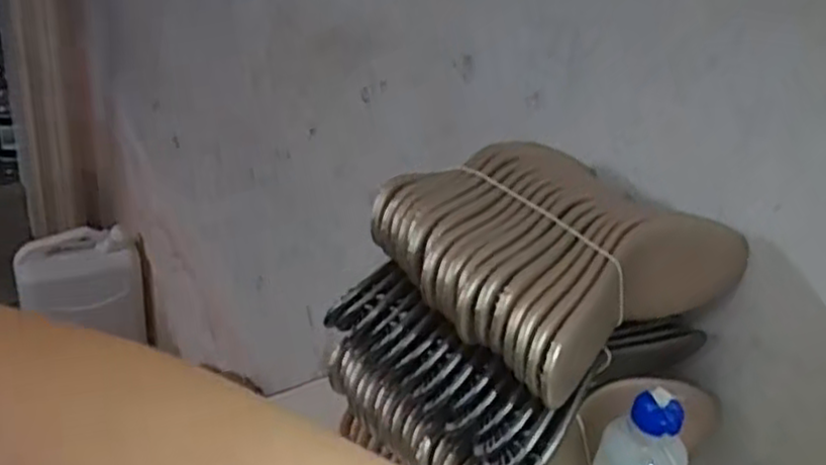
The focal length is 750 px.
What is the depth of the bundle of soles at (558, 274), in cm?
53.6
